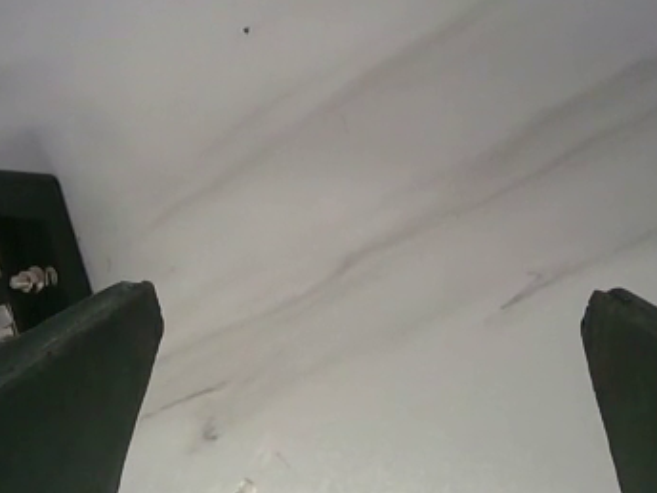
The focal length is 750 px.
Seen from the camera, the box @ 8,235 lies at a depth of 28.1 centimeters.
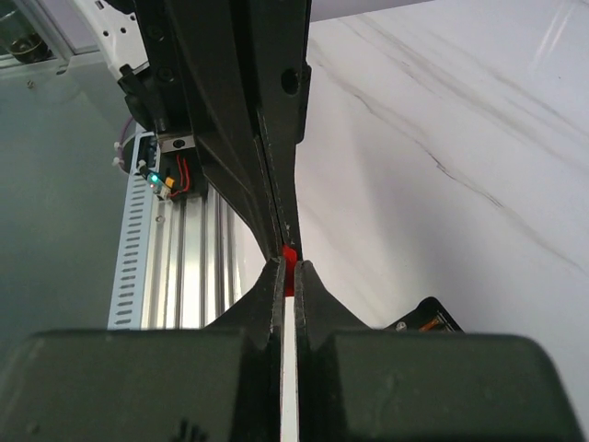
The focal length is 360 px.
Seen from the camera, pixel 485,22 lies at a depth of 60.8 centimeters.
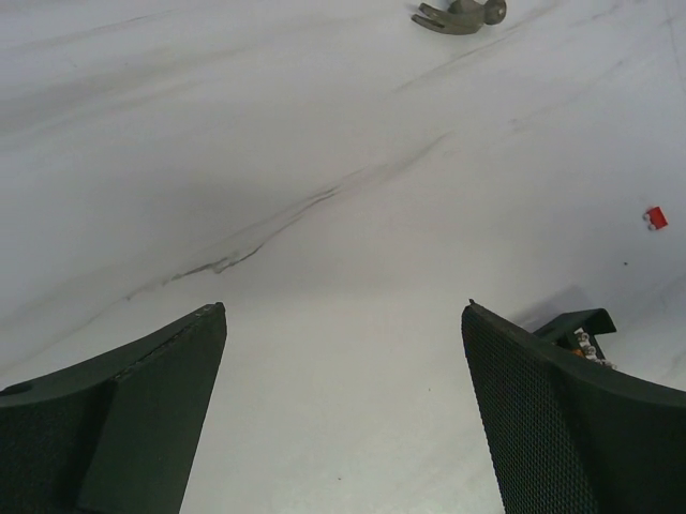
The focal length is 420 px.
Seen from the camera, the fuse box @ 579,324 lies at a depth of 28.5 centimeters.
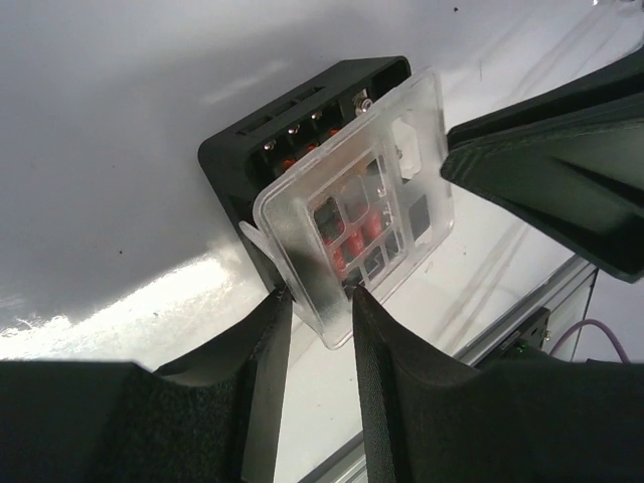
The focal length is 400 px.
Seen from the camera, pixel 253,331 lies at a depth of 9.8 centimeters.
